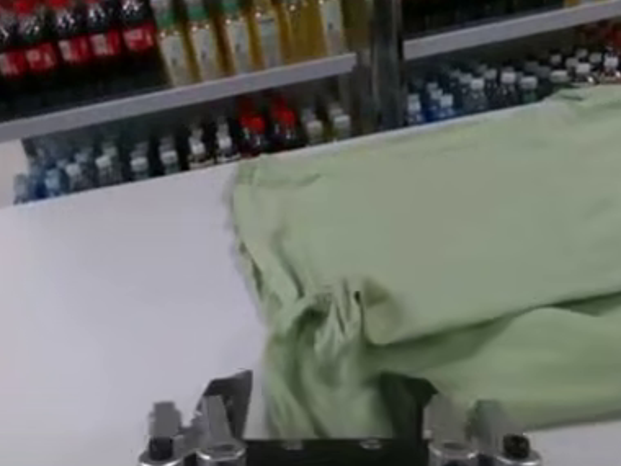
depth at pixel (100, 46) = 117 cm.
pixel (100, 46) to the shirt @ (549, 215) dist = 109 cm.
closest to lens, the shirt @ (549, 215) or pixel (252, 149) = The shirt @ (549, 215).
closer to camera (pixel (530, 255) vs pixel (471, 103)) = Pixel (530, 255).
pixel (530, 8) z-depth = 131 cm.
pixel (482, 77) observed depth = 142 cm.
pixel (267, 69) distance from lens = 124 cm.
